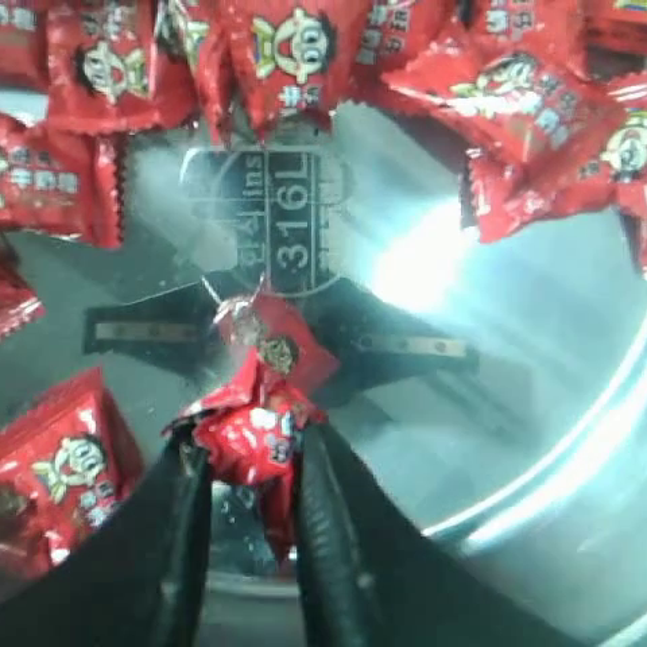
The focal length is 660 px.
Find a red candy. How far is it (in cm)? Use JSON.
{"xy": [116, 81], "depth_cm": 13.7}
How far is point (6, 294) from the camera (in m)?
0.16
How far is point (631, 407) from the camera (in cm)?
15.7
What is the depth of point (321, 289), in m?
0.16
